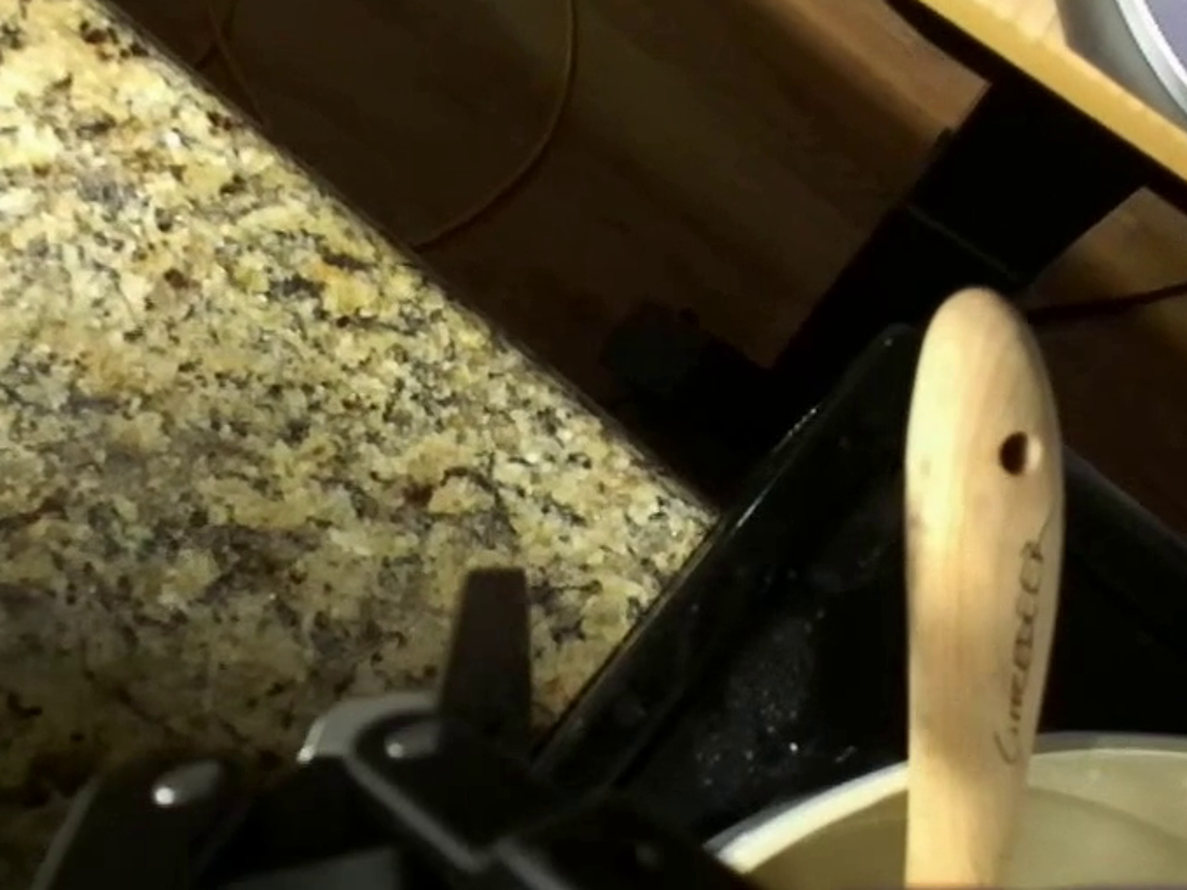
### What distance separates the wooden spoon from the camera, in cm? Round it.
18 cm

